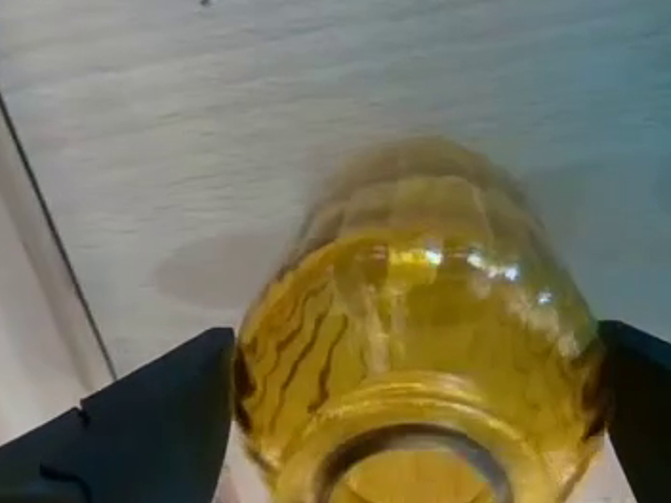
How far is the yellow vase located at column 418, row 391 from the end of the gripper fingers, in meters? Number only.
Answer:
0.030
